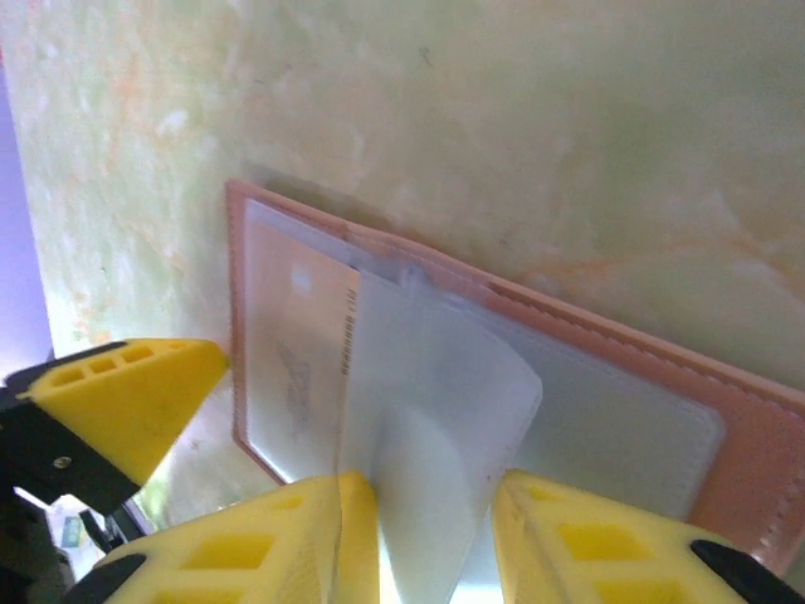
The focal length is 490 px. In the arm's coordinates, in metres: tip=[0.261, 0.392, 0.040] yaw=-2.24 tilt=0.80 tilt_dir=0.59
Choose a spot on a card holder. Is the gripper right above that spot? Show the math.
Card holder: at (654, 365)
Going straight down, the gripper lands at: (478, 455)
Error right in the image ~ 0.032 m
Error up in the image ~ 0.025 m
Image right, in the arm's axes = (cos(yaw), sin(yaw)) = (cos(-2.24), sin(-2.24)) = (-0.620, -0.784)
Image up, in the arm's axes = (-sin(yaw), cos(yaw)) = (0.784, -0.620)
Move = error right * image right + error up * image up = 0.032 * (-0.620, -0.784) + 0.025 * (0.784, -0.620) = (0.000, -0.041) m
Target = tip + move = (0.261, 0.392) + (0.000, -0.041) = (0.261, 0.351) m
Length of the move = sqrt(0.000**2 + (-0.041)**2) = 0.041 m
Lined up (within 0.02 m)? 0.041 >= 0.02, so no
